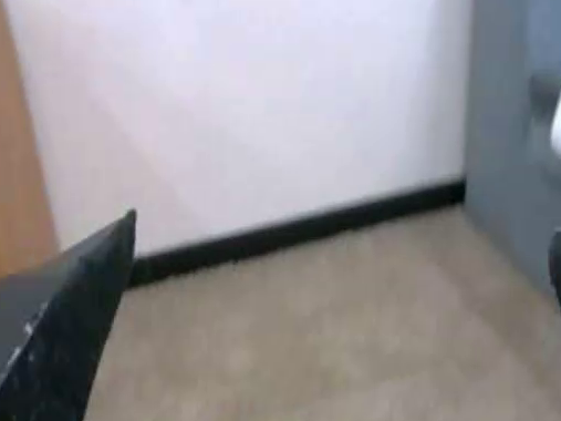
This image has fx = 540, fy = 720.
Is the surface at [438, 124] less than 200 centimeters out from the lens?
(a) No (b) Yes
(b)
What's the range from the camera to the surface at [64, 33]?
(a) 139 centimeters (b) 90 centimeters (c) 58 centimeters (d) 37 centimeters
(b)
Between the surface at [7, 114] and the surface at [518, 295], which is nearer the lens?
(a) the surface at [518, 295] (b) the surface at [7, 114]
(b)
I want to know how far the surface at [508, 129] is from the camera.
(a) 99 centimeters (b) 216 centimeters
(a)
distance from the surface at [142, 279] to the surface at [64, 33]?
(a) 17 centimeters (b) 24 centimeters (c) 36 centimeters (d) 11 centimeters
(c)
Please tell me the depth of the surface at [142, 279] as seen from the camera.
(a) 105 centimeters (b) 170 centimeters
(a)
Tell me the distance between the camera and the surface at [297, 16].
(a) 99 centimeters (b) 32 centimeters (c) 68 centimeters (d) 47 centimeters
(a)
